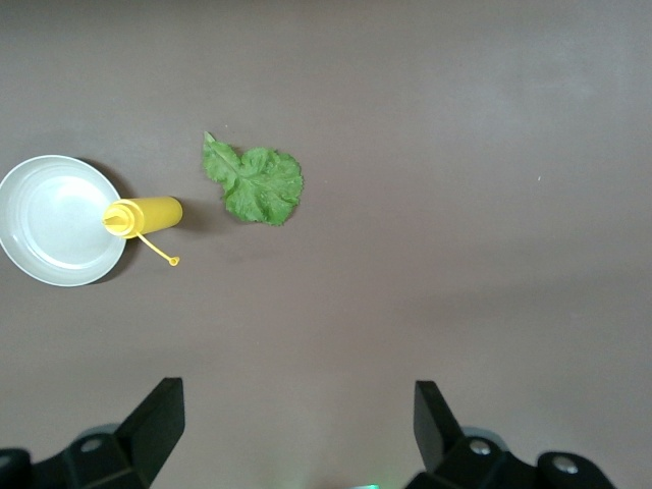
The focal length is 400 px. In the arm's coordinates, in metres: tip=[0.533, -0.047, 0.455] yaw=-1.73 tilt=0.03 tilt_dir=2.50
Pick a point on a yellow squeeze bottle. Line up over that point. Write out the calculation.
Yellow squeeze bottle: pixel (129, 218)
Spot straight below the gripper: (322, 243)
Offset right in the picture ≈ -0.221 m
Offset up in the picture ≈ 0.054 m
Picture right, in the arm's axes = (cos(yaw), sin(yaw)) = (cos(-1.73), sin(-1.73)) = (-0.159, -0.987)
Picture up, in the arm's axes = (-sin(yaw), cos(yaw)) = (0.987, -0.159)
Move = offset right × picture right + offset up × picture up = -0.221 × (-0.159, -0.987) + 0.054 × (0.987, -0.159) = (0.088, 0.210) m
New position = tip + move = (0.533, -0.047) + (0.088, 0.210) = (0.621, 0.163) m
Distance to move = √(0.088² + 0.210²) = 0.228 m
Lined up already (within 0.02 m)? 0.228 ≥ 0.02, so no
